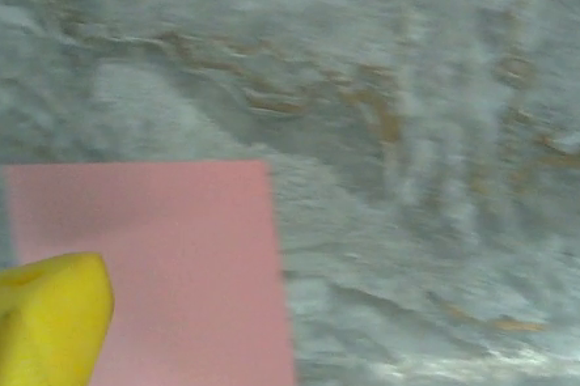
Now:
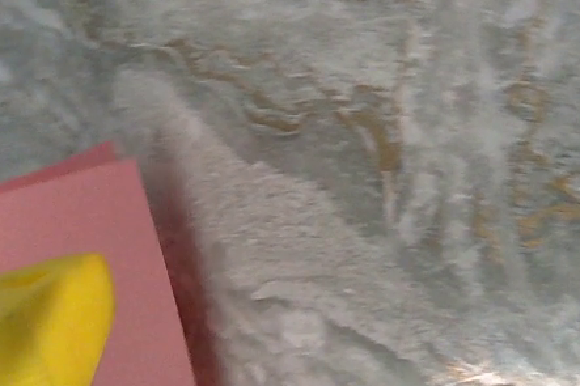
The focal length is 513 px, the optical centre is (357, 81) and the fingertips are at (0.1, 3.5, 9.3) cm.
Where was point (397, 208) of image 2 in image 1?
[398, 174]
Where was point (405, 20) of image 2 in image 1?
[403, 6]
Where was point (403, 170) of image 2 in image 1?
[404, 140]
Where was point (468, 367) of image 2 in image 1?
[467, 307]
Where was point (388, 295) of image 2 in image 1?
[390, 253]
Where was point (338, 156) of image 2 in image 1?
[340, 132]
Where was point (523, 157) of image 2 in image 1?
[511, 119]
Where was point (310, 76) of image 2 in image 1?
[311, 60]
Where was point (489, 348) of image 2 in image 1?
[486, 288]
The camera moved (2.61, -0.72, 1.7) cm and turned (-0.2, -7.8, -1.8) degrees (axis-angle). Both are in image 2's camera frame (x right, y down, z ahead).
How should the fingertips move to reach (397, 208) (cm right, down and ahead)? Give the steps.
Match in image 1: (398, 174)
Lens distortion: small
Corrected for the turn = (398, 174) rotated by (0.2, 7.8, 1.8) degrees = (466, 176)
Parallax in x = 466 - 397 = 69 px
Pixels from centre = 466 - 357 = 109 px
Depth = (focal length * move right - pixels from centre * move ahead) / parallax = (513 * 2.61 - 109 * 1.7) / 69 = (1338.93 - 185.3) / 69 = 1153.63 / 69 = 16.7 cm
Right of the camera = (x - centre x) * depth / focal length = (397 - 357) * 16.7 / 513 = 1.3 cm
Down from the camera = (y - centre y) * depth / focal length = (208 - 81) * 16.7 / 513 = 4.1 cm
Offset = (right, down, depth) - fingertips = (1.3, 4.1, 16.7) - (0.1, 3.5, 9.3) = (1.2, 0.6, 7.4) cm
Would the fingertips close on that exact spot? no
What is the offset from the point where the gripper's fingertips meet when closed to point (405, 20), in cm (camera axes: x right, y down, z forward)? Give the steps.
Match in image 1: (403, 6)
Lens distortion: small
Corrected for the turn = (403, 6) rotated by (0.2, 7.8, 1.8) degrees = (477, 5)
Parallax in x = 477 - 405 = 72 px
Pixels from centre = 477 - 357 = 120 px
Depth = (focal length * move right - pixels from centre * move ahead) / parallax = (513 * 2.61 - 120 * 1.7) / 72 = (1338.93 - 204) / 72 = 1134.93 / 72 = 15.8 cm
Right of the camera = (x - centre x) * depth / focal length = (405 - 357) * 15.8 / 513 = 1.5 cm
Down from the camera = (y - centre y) * depth / focal length = (20 - 81) * 15.8 / 513 = -1.9 cm
Offset = (right, down, depth) - fingertips = (1.5, -1.9, 15.8) - (0.1, 3.5, 9.3) = (1.4, -5.4, 6.5) cm
Would the fingertips close on that exact spot? no
